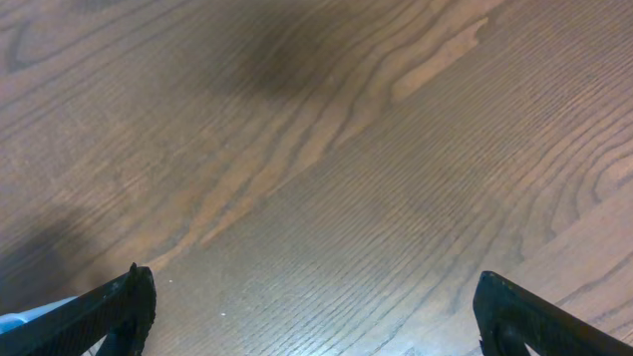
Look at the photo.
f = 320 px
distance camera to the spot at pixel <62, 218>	29.7 cm
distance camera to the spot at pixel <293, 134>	29.9 cm
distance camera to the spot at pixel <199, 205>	29.5 cm
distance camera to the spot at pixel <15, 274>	29.3 cm
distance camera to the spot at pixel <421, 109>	29.9 cm
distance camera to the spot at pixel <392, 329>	28.1 cm
